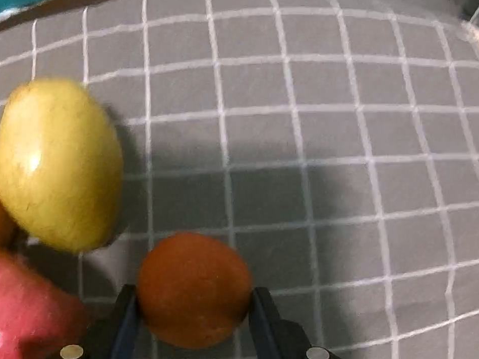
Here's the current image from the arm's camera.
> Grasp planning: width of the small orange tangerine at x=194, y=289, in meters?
0.043 meters
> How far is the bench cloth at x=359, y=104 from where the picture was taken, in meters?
0.154 meters
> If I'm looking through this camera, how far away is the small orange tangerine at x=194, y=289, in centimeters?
10.2 centimeters
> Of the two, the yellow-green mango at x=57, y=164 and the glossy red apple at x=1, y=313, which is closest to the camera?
The glossy red apple
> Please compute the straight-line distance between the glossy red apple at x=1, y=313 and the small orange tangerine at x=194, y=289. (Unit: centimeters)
6.8 centimeters
